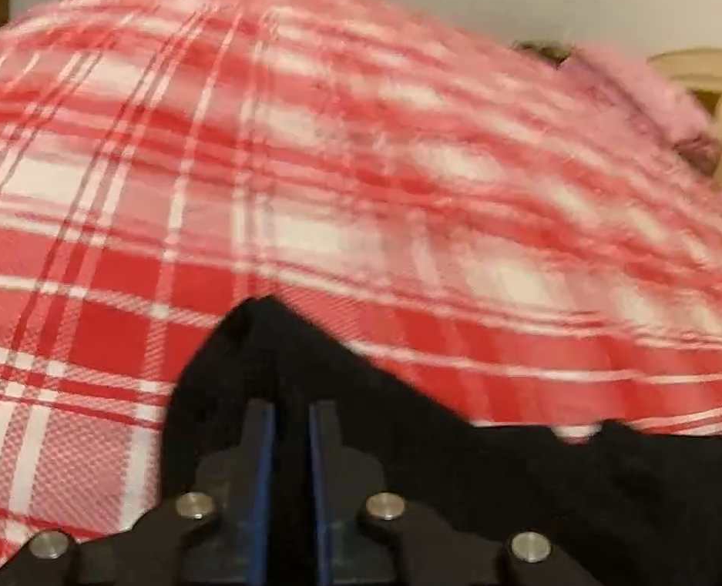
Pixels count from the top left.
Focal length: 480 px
The depth of point [475, 380] is 25.6 centimeters.
Measured from the camera, the closer of point [469, 468] and point [242, 115] is point [469, 468].
Looking at point [472, 311] and point [458, 517], what sits nearer the lens is point [458, 517].
